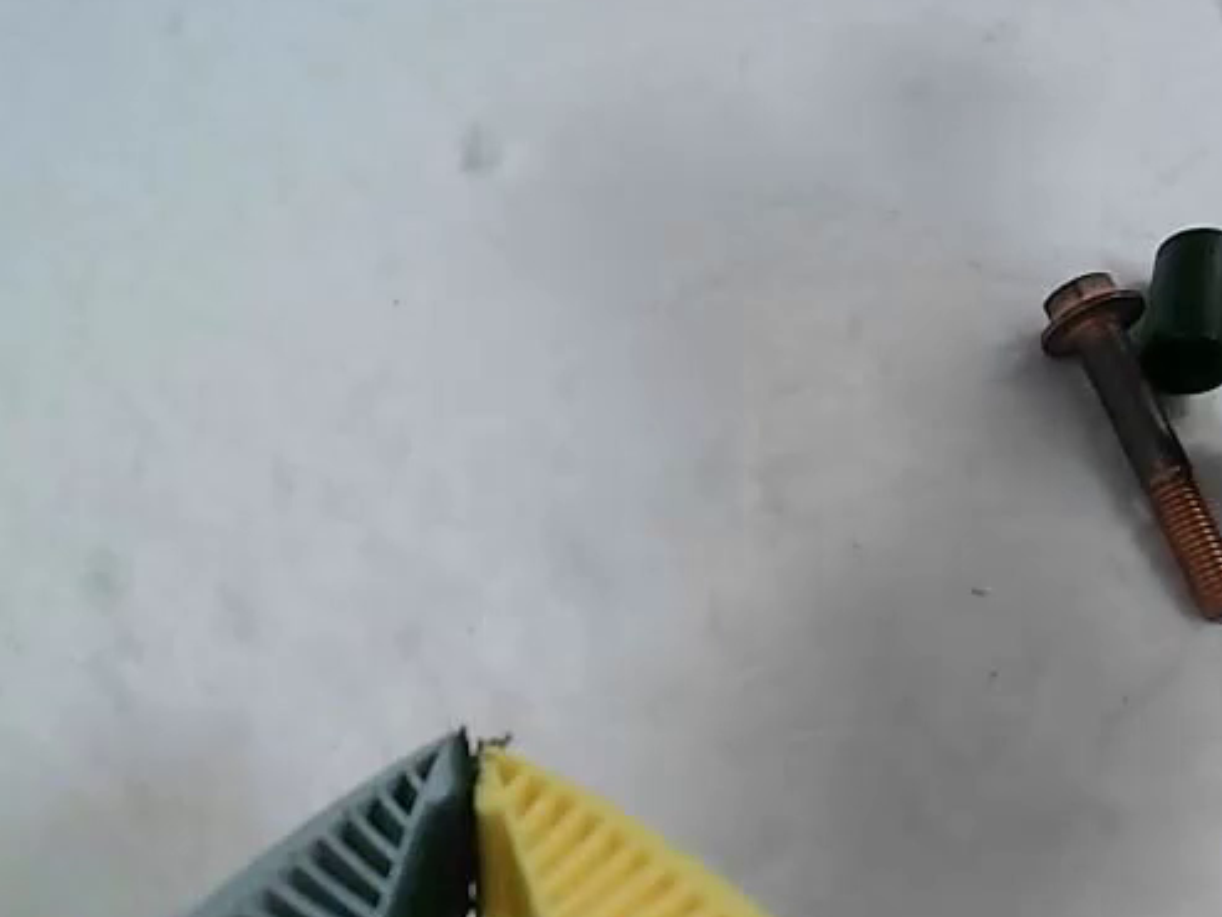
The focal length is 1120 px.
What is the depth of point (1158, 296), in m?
0.242
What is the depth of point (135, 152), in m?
0.274
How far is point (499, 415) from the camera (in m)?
0.238
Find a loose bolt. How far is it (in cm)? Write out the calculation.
Location: (1151, 474)
Edges: (1076, 278), (1204, 619)
Apparent span = √((1204 − 1076)² + (619 − 278)²) = 364 px
True span ≈ 7.7 cm
Distance = focal length × true span / apparent span = 1120 × 7.7 / 364 = 23.7 cm
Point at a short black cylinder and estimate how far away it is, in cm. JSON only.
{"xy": [1191, 313], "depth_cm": 23.4}
